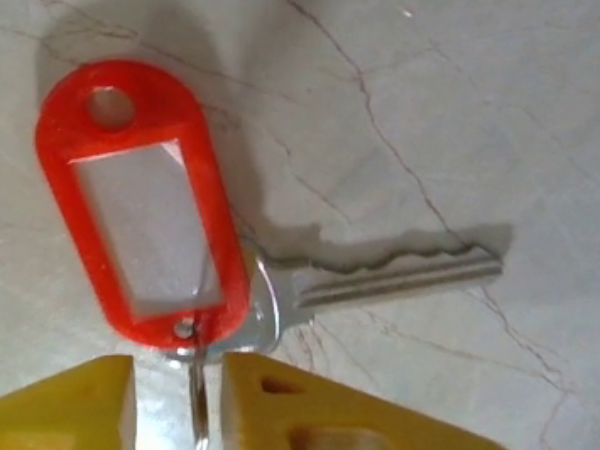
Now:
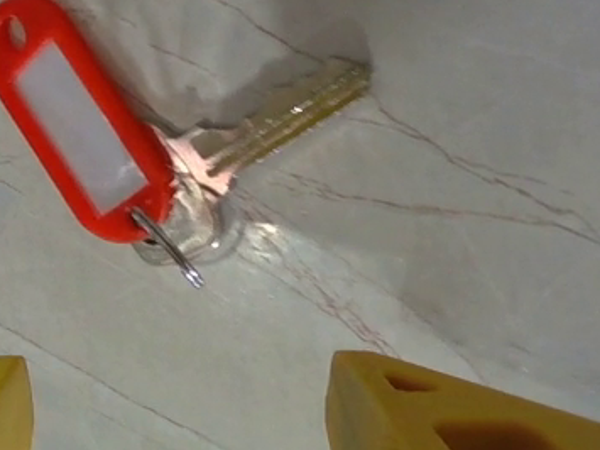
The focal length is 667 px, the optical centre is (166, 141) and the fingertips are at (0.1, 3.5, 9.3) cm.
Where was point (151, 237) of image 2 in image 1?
[189, 350]
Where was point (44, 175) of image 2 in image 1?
[73, 263]
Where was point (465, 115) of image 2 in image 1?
[539, 305]
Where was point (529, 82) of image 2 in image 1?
out of view
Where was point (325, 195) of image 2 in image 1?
[387, 332]
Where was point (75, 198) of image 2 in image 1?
[111, 296]
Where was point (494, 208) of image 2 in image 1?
[512, 362]
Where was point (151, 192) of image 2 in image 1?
[219, 311]
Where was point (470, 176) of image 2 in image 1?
[511, 341]
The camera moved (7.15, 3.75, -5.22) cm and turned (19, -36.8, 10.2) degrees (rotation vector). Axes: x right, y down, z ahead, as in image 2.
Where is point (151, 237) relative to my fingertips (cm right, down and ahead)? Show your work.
Match in image 1: (189, 350)
Lens distortion: small
With the camera's turn undone = (189, 350) rotated by (-19, 36.8, -10.2) degrees = (875, 712)
Shift in x = 875 − 151 = 724 px
Pixels from centre = 875 − 166 = 709 px
Depth = (focal length × move right − pixels from centre × move ahead) ÷ shift = (667 × 7.15 − 709 × (-5.22)) ÷ 724 = (4769.05 − (-3700.98)) ÷ 724 = 8470.03 ÷ 724 = 11.7 cm
Right of the camera = (x − centre x) × depth ÷ focal length = (151 − 166) × 11.7 ÷ 667 = -0.3 cm
Down from the camera = (y − centre y) × depth ÷ focal length = (237 − 141) × 11.7 ÷ 667 = 1.7 cm
Offset = (right, down, depth) − fingertips = (-0.3, 1.7, 11.7) − (0.1, 3.5, 9.3) = (-0.4, -1.8, 2.4) cm
Would closing now pinch that exact spot? no
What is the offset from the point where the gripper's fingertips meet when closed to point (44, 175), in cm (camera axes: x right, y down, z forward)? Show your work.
Match in image 1: (73, 263)
Lens distortion: small
With the camera's turn undone = (73, 263) rotated by (-19, 36.8, -10.2) degrees = (615, 538)
Shift in x = 615 − 44 = 571 px
Pixels from centre = 615 − 166 = 449 px
Depth = (focal length × move right − pixels from centre × move ahead) ÷ shift = (667 × 7.15 − 449 × (-5.22)) ÷ 571 = (4769.05 − (-2343.78)) ÷ 571 = 7112.83 ÷ 571 = 12.5 cm
Right of the camera = (x − centre x) × depth ÷ focal length = (44 − 166) × 12.5 ÷ 667 = -2.3 cm
Down from the camera = (y − centre y) × depth ÷ focal length = (175 − 141) × 12.5 ÷ 667 = 0.6 cm
Offset = (right, down, depth) − fingertips = (-2.3, 0.6, 12.5) − (0.1, 3.5, 9.3) = (-2.4, -2.9, 3.2) cm
Would closing now pinch that exact spot? no
